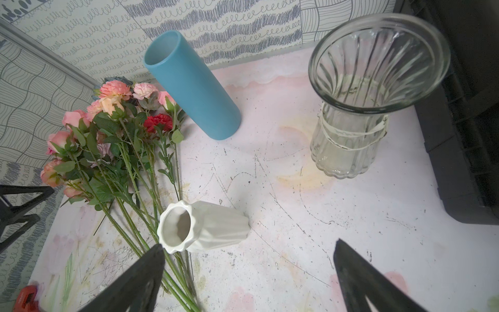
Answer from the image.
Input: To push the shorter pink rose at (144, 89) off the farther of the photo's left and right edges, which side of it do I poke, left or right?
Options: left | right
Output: left
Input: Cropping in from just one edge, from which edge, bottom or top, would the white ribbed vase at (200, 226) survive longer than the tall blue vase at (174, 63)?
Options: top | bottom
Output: top
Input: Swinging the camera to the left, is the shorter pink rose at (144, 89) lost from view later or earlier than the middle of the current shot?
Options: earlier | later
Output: later
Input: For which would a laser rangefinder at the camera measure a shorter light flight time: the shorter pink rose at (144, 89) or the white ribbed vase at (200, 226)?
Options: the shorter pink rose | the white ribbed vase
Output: the white ribbed vase
